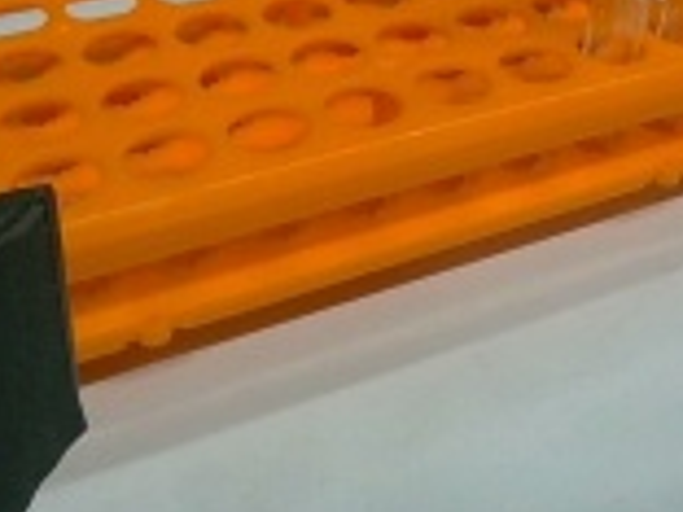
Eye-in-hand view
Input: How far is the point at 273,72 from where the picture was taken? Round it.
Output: Depth: 0.23 m.
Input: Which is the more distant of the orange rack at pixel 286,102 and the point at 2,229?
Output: The orange rack at pixel 286,102.
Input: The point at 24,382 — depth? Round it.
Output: 0.08 m or so.
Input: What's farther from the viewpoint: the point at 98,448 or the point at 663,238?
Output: The point at 663,238, it's more distant.
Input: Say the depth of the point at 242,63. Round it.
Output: I'd estimate 0.23 m.
